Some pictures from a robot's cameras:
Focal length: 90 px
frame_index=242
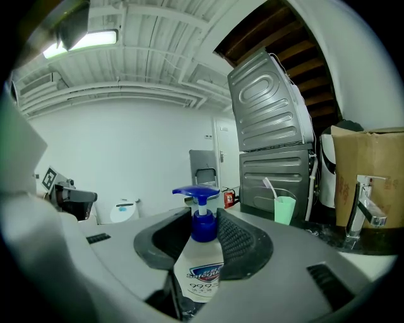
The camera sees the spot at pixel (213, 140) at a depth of two hundred fifty-one centimetres.
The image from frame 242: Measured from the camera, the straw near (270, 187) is twenty-six centimetres away.
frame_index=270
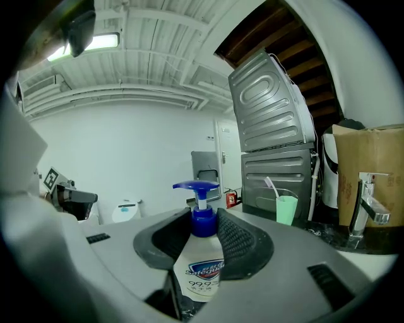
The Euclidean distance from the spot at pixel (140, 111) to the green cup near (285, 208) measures two hundred forty-eight centimetres.
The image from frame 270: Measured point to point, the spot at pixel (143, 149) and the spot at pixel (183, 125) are one hundred three centimetres apart.
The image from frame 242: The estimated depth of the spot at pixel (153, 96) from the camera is one hundred sixty-five centimetres.
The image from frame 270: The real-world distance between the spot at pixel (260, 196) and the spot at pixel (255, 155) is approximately thirty-one centimetres.
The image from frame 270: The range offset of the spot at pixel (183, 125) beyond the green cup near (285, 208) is one hundred ninety-one centimetres.
